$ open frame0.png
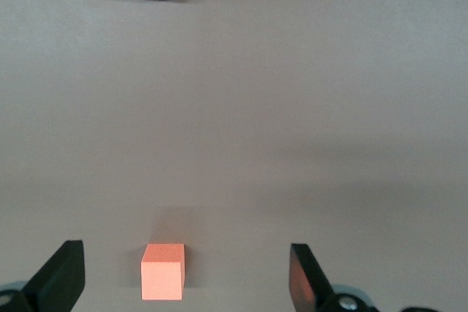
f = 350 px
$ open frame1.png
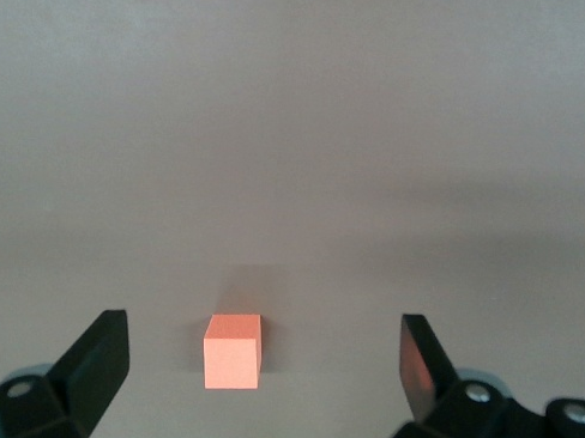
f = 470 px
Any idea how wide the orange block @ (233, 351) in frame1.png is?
67 mm
